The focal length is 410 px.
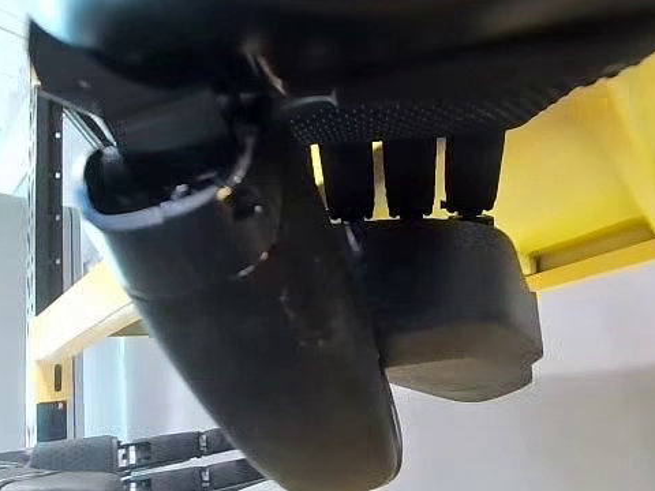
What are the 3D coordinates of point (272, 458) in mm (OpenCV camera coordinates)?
(-11, 42, 78)

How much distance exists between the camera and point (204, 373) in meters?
0.07

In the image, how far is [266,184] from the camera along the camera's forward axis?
0.181 feet

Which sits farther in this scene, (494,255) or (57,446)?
(57,446)

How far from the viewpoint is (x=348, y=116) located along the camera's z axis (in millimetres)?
65

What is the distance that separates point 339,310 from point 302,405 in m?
0.02

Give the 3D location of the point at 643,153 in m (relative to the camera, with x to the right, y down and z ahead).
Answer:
(0.088, -0.026, 0.111)

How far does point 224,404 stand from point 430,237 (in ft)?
0.18

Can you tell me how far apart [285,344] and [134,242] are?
2.5cm

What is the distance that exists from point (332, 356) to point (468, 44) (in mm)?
48

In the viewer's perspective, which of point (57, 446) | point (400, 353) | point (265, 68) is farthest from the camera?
point (57, 446)

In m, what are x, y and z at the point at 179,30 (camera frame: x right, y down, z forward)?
(-0.016, -0.023, 0.049)

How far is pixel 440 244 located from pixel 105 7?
0.231 ft

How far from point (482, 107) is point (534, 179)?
7.6cm

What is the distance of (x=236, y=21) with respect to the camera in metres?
0.05

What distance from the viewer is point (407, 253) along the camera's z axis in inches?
3.60

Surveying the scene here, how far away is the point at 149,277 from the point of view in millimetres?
56

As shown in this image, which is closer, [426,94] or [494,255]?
[426,94]

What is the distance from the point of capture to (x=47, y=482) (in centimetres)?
14.4

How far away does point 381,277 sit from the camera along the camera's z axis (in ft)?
0.29

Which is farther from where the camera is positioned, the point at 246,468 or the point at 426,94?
the point at 246,468

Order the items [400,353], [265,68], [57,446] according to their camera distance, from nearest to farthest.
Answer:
[265,68] → [400,353] → [57,446]

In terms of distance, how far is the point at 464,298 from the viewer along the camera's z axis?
8.6cm
